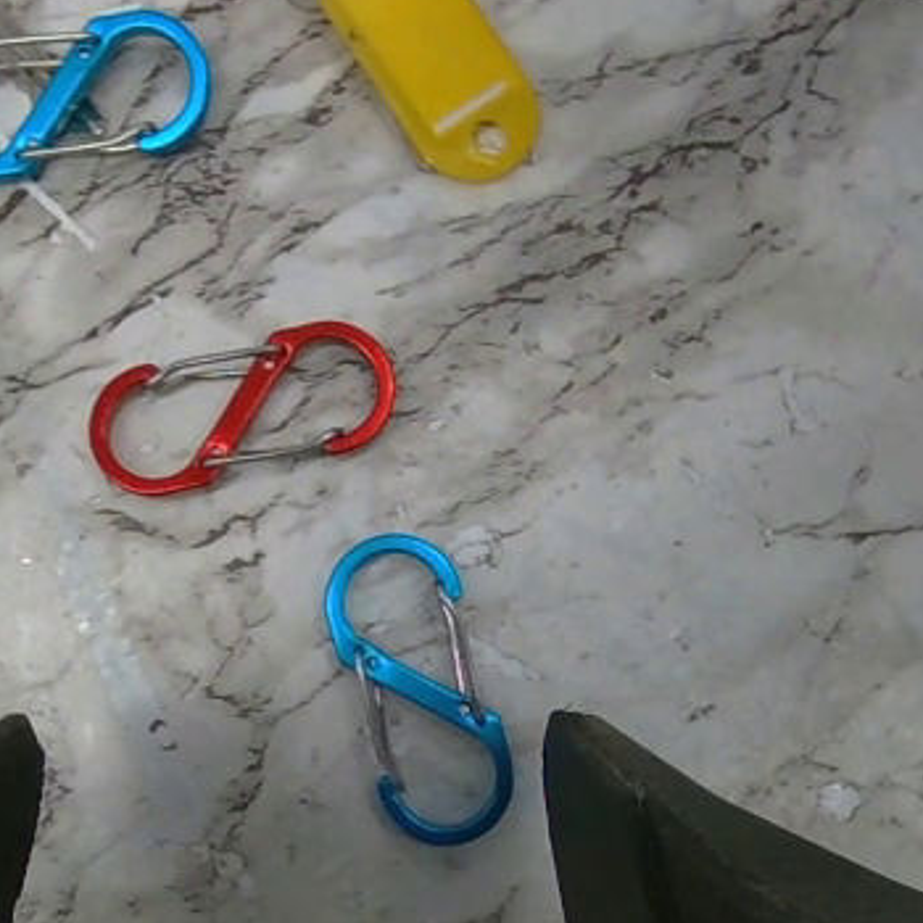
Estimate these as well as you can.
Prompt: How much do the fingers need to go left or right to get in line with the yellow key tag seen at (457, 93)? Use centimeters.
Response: right 2.7 centimeters

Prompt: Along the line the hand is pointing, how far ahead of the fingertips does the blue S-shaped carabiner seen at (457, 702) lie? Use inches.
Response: 0.6 inches

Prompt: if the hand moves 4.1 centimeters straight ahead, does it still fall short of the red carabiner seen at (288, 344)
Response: yes

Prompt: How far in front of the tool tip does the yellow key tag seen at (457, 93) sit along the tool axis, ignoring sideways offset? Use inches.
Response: 3.6 inches

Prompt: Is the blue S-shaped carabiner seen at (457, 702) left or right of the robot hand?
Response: right

